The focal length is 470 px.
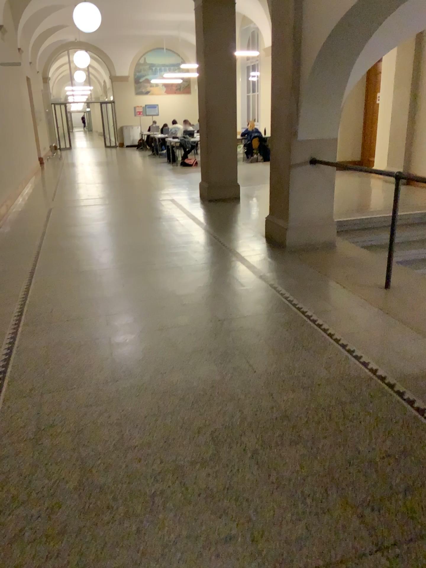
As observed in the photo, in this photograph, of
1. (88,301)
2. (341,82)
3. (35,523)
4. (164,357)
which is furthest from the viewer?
(341,82)

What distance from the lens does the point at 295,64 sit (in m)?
4.60

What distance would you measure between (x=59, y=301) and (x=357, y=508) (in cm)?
283

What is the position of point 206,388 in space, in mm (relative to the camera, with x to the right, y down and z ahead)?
(-32, 612, 2604)

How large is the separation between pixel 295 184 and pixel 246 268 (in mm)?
1145

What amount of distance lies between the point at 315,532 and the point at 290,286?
98.5 inches

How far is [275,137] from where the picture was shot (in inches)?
194

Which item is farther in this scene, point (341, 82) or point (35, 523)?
point (341, 82)

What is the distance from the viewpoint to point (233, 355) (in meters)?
2.95

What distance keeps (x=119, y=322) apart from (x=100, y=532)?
187 cm

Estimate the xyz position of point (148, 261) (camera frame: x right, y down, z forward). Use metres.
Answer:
(-0.64, -0.16, 4.75)

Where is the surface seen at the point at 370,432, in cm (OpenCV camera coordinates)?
(74, 72, 219)

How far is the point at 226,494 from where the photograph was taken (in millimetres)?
1865

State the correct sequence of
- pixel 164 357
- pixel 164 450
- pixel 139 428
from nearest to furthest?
pixel 164 450 < pixel 139 428 < pixel 164 357

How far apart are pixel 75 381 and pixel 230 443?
105cm

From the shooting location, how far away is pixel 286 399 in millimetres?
2473

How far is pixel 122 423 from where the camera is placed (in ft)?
7.63

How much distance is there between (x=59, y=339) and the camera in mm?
3223

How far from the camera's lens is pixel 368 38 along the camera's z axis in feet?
13.7

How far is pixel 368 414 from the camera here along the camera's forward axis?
2322mm

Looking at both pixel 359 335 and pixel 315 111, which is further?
pixel 315 111

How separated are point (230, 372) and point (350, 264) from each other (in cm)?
227

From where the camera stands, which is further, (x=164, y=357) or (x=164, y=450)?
(x=164, y=357)
